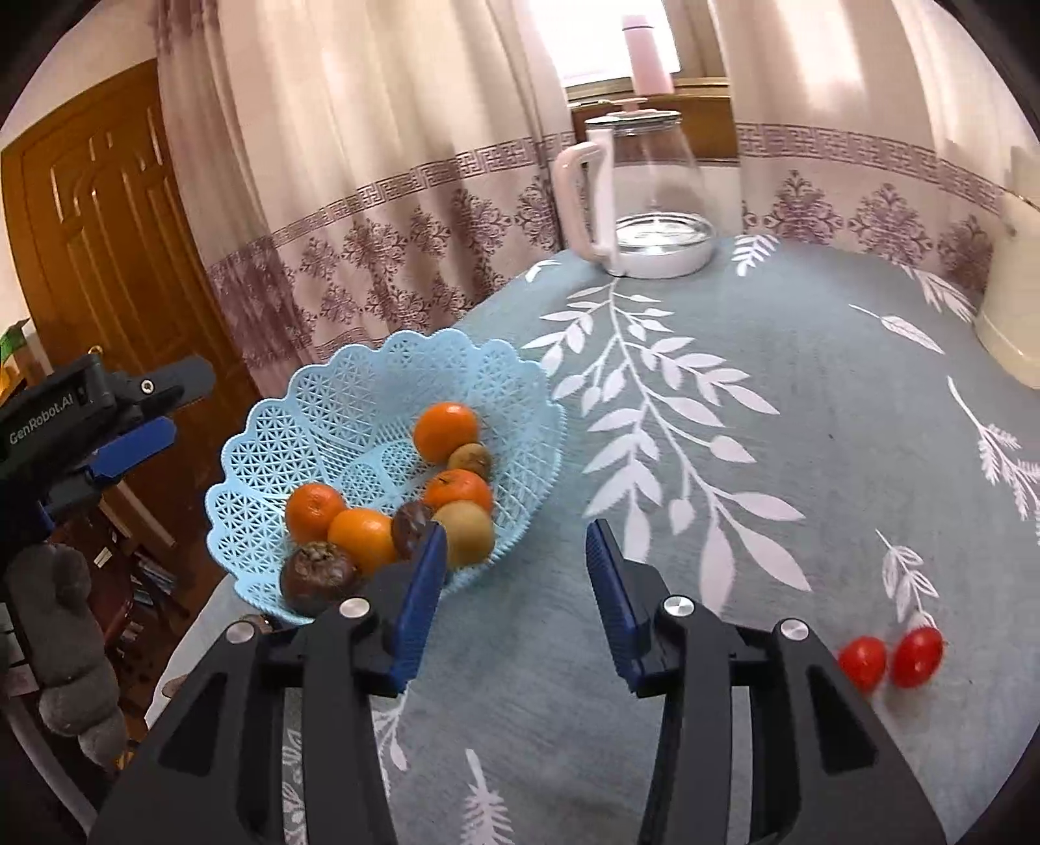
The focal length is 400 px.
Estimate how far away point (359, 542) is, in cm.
17.9
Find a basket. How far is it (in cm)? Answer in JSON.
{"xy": [341, 426], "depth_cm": 27.8}
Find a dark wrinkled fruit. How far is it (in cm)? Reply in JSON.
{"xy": [319, 573], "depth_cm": 14.5}
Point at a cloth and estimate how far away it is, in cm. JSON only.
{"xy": [843, 473], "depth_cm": 17.5}
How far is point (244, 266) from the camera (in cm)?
105.5
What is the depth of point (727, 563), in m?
0.165
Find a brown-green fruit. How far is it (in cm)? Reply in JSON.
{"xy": [467, 523], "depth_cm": 17.1}
